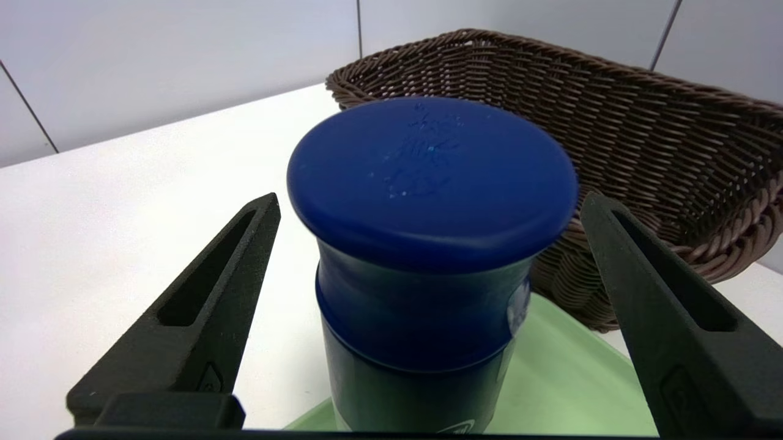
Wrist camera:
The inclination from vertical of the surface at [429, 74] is 9 degrees.
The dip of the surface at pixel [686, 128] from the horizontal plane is 84 degrees.
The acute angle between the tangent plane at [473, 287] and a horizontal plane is 76 degrees.
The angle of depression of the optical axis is 40 degrees.
